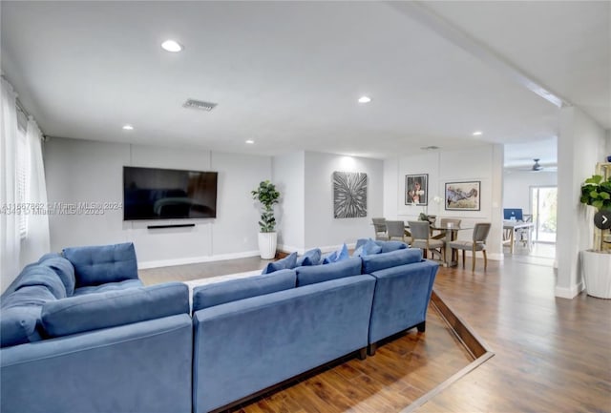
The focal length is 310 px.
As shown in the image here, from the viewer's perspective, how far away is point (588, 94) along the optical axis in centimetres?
353

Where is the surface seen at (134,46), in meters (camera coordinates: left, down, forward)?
(1.29, -1.21, 2.30)

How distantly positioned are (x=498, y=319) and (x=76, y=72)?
4.85 metres

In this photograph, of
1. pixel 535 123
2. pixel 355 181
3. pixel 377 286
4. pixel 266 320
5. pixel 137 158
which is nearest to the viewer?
pixel 266 320

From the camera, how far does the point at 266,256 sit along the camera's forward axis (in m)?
7.20

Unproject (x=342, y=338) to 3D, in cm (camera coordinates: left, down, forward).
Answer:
(-29, 105, 244)

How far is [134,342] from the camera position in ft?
5.12

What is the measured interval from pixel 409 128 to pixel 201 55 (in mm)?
3568

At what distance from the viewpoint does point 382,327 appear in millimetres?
2742

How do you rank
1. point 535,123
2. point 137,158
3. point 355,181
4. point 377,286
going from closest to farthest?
point 377,286 < point 535,123 < point 137,158 < point 355,181

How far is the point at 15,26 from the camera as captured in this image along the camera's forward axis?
6.66ft

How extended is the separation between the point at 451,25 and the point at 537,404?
2.56 metres

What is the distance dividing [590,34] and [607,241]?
3716 mm

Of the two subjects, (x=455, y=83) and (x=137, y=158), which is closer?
(x=455, y=83)

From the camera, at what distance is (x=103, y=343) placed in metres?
1.49

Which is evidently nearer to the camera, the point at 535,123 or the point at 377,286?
the point at 377,286

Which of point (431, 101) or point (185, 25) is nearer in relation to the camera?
point (185, 25)

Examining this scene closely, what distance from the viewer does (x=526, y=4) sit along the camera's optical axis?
1.87 meters

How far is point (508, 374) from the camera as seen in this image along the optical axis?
7.48 feet

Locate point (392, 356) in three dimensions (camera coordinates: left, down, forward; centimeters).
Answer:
(-77, 132, 269)

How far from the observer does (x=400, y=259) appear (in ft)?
9.66

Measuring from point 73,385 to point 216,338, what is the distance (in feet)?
2.21

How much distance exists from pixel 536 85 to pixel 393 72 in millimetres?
1621
